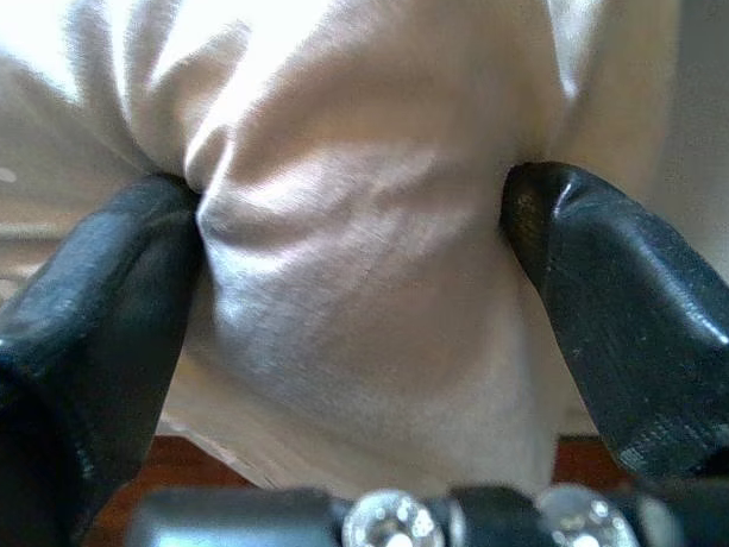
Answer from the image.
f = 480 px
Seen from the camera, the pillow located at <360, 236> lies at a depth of 7.2 cm.
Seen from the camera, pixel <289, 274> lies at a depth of 7.3 cm.
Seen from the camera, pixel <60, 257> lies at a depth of 6.2 cm.
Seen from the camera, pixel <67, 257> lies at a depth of 6.2 cm.
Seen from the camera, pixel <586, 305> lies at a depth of 7.2 cm.
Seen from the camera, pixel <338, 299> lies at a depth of 7.4 cm.
